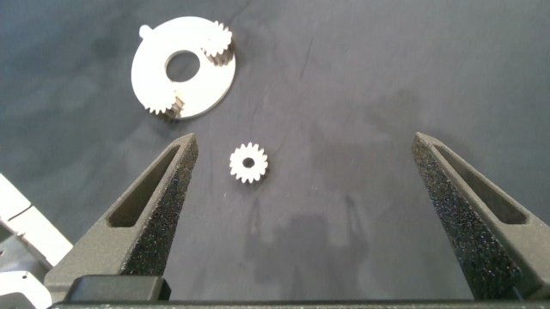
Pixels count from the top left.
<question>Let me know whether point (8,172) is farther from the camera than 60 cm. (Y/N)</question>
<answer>N</answer>
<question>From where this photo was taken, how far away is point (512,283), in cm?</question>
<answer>Roughly 6.9 cm</answer>
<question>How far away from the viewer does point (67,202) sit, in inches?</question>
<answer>Roughly 13.5 in</answer>
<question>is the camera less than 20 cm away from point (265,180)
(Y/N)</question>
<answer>N</answer>
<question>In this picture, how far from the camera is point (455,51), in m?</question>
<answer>Roughly 0.329 m</answer>
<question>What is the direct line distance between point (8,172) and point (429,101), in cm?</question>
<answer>Roughly 53.3 cm</answer>
